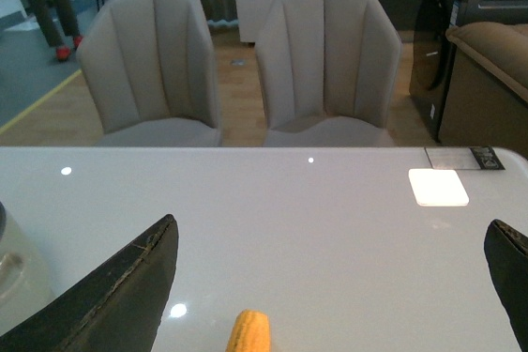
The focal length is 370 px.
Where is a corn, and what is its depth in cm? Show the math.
Location: (248, 340)
Endpoints: (229, 338), (270, 338)
Size in pixels = 270 - 229 = 41 px
Real size: about 4.2 cm
Distance from the camera = focal length * real size / size in pixels = 370 * 4.2 / 41 = 37.9 cm
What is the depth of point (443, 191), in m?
0.656
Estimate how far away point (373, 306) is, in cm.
46.9
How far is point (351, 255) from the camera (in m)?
0.540
